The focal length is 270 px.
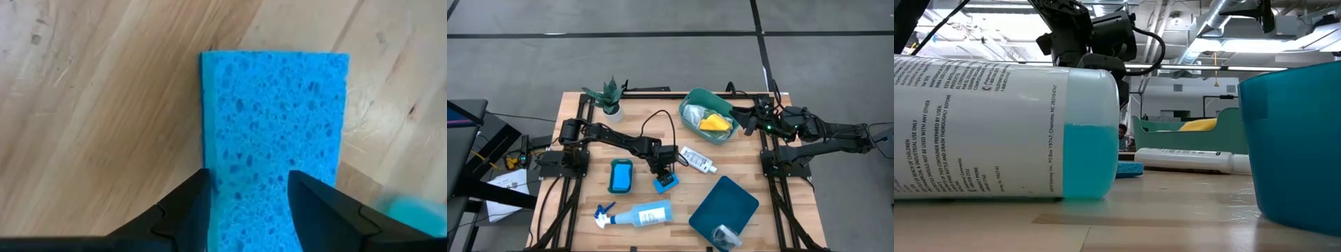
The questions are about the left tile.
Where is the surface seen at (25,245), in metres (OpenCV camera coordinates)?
(-0.025, 0.015, 0.034)

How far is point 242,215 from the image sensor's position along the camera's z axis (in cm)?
11.0

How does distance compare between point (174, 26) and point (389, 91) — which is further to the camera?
point (389, 91)

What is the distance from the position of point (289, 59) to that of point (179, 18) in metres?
0.044

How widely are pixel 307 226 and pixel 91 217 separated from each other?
0.082 metres

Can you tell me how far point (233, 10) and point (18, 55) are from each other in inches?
2.98

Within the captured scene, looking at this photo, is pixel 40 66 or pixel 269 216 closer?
pixel 40 66

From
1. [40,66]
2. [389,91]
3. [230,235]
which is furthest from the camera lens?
[389,91]

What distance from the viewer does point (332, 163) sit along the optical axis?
0.116 meters

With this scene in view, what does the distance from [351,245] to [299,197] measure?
31 mm

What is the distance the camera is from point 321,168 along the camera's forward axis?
0.115 metres

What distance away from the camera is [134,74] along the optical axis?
99 mm

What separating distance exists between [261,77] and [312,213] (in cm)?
5.0

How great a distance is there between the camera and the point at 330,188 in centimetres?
8.4

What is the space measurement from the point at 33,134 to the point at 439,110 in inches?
8.69

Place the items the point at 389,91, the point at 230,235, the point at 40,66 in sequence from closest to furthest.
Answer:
1. the point at 40,66
2. the point at 230,235
3. the point at 389,91

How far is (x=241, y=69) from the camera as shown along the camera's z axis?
0.098 metres

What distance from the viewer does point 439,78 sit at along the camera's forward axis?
0.163 m

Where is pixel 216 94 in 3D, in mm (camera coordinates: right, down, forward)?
(-2, -11, 97)

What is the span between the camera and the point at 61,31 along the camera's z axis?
0.088 meters

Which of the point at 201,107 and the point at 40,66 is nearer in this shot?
the point at 40,66

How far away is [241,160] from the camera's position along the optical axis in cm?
10.5

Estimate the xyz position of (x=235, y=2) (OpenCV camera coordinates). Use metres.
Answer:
(0.005, -0.048, 0.107)
